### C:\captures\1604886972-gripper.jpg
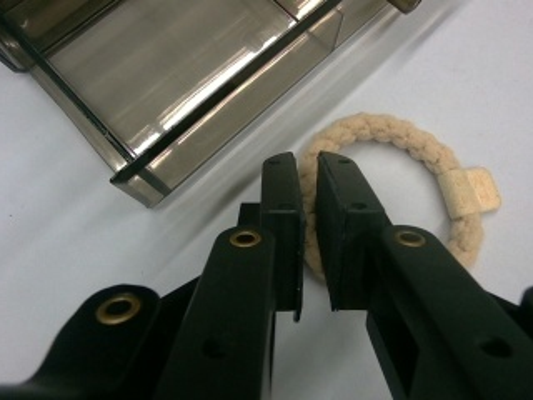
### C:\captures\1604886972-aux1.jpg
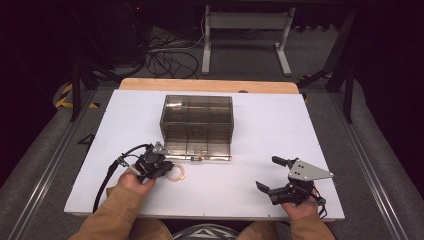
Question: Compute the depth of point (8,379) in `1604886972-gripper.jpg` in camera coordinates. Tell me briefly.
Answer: Roughly 0.103 metres from the viewpoint.

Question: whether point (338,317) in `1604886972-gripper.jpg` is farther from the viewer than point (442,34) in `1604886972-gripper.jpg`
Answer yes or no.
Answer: No

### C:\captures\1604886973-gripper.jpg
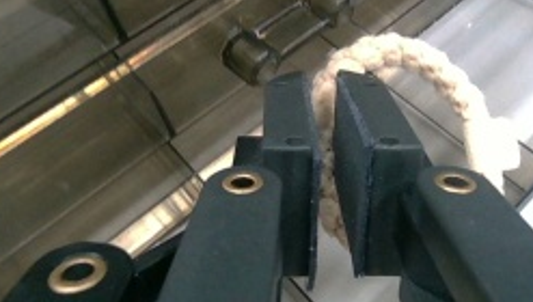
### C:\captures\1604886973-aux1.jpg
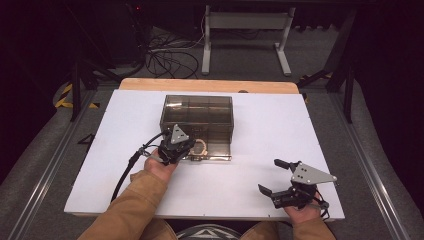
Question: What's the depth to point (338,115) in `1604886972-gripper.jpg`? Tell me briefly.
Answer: Maybe 0.120 metres.

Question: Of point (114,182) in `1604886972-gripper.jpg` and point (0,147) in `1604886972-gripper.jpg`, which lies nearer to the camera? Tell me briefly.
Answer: Point (114,182) in `1604886972-gripper.jpg`, by the look of it.

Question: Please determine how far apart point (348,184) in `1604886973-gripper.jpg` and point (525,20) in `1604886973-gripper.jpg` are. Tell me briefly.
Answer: About 0.132 metres, straight-line.

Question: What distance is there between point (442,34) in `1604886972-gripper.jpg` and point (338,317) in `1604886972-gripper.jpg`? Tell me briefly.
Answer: I'd say 0.105 metres.

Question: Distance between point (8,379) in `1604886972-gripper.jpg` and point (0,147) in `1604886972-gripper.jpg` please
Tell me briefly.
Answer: Roughly 0.071 metres in a straight line.

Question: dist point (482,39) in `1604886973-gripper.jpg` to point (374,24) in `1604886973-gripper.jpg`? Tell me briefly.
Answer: The distance is about 0.050 metres.

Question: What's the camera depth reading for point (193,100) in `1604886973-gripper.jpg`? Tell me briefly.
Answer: It's roughly 0.115 metres from the lens.

